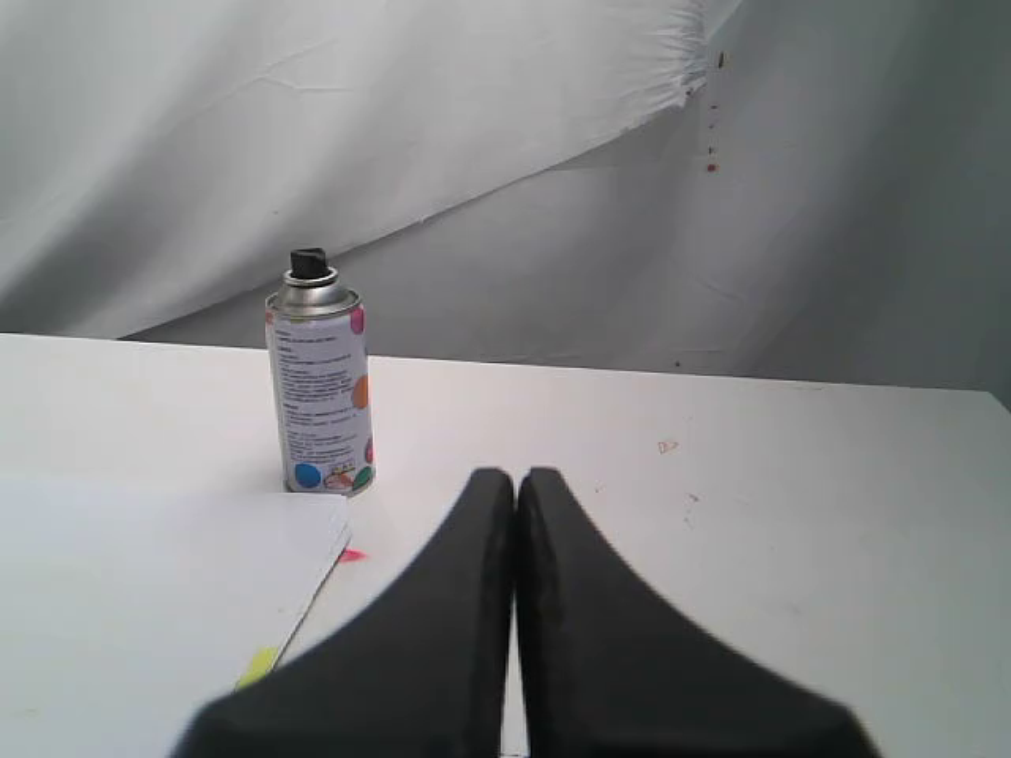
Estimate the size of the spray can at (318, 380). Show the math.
Physical size ≈ 15.7 cm
Edge pixels: (310, 248), (325, 491)
Apparent size = sqrt((325 - 310)^2 + (491 - 248)^2) = 243 px
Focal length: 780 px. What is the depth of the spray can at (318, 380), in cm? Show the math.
Distance from the camera = focal length * physical size / apparent size = 780 * 15.7 / 243 = 50.4 cm
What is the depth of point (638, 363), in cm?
103.8
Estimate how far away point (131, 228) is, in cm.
103.9
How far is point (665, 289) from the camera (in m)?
1.003
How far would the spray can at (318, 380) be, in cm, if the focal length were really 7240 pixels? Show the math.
Distance from the camera = focal length * physical size / apparent size = 7240 * 15.7 / 243 = 467.8 cm
